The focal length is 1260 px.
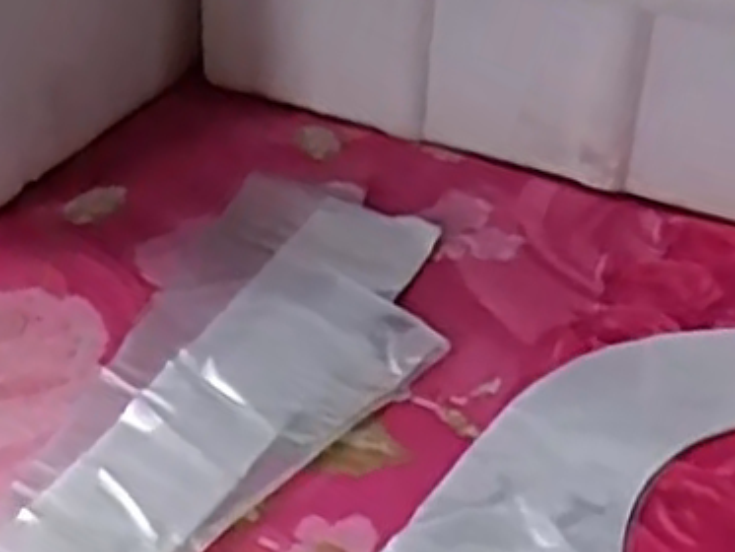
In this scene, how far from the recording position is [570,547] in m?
0.480

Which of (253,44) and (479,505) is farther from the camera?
(253,44)

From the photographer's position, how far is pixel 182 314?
1.914 ft

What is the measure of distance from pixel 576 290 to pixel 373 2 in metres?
0.190

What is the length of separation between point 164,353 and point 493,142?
238 mm

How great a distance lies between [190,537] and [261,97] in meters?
0.330

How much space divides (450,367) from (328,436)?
0.231 feet

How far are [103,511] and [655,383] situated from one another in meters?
0.241

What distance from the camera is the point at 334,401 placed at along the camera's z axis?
1.771 ft

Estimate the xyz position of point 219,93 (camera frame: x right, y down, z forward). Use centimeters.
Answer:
(-8.8, -10.8, 73.9)

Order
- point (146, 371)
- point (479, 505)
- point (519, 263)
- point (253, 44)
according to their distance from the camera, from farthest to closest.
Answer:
1. point (253, 44)
2. point (519, 263)
3. point (146, 371)
4. point (479, 505)

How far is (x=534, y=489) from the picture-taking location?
50.4cm

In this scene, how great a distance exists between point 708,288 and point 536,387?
12.7cm

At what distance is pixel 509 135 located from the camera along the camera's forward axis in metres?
0.690

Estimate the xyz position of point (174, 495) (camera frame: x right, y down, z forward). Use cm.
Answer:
(-7.4, 8.4, 49.1)

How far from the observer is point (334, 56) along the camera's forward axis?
0.703 m

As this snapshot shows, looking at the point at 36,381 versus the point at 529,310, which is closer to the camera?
the point at 36,381

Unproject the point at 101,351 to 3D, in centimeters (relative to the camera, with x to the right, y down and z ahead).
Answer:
(-11.8, 3.4, 56.1)

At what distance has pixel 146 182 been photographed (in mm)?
671

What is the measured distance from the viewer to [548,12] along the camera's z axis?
2.082 feet

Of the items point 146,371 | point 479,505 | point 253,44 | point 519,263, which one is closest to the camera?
point 479,505

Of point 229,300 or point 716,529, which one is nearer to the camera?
point 716,529

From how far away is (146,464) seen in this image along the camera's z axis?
502mm
